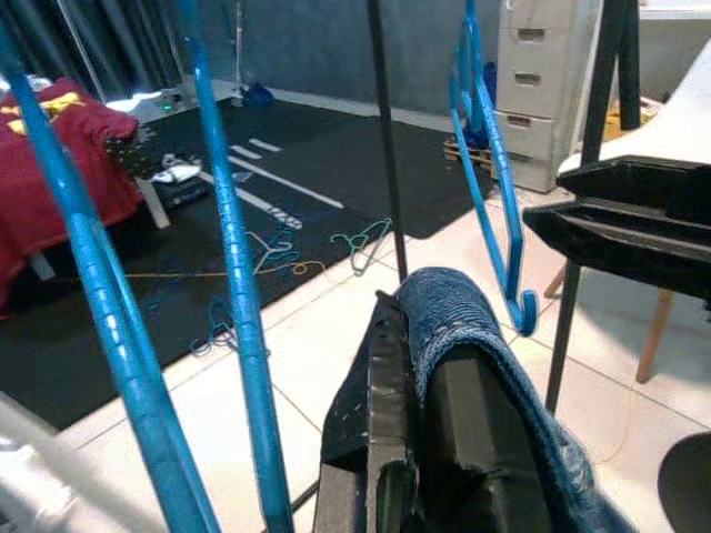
[request] What's the depth to the spot at pixel (616, 334), in centimetres?
[reply] 105.1 centimetres.
[request] What's the depth to the spot at pixel (96, 446), in centimetres?
[reply] 95.1 centimetres.
[request] What's the depth to the spot at pixel (652, 478), in centimetres?
[reply] 80.0 centimetres.
[request] What's the depth to the spot at pixel (677, 396), in centimetres?
[reply] 91.3 centimetres.
